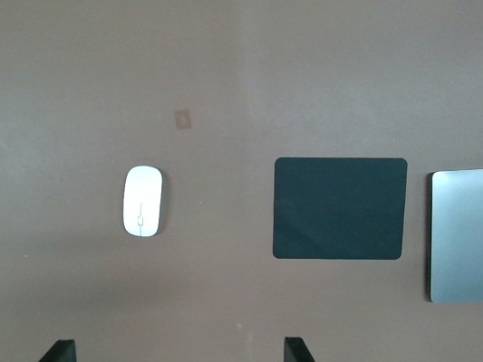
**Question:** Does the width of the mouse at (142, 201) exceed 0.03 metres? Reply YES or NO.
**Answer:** YES

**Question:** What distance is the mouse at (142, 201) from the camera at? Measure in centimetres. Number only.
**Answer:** 55.8

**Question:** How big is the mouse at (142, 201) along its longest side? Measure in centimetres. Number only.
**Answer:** 11.3

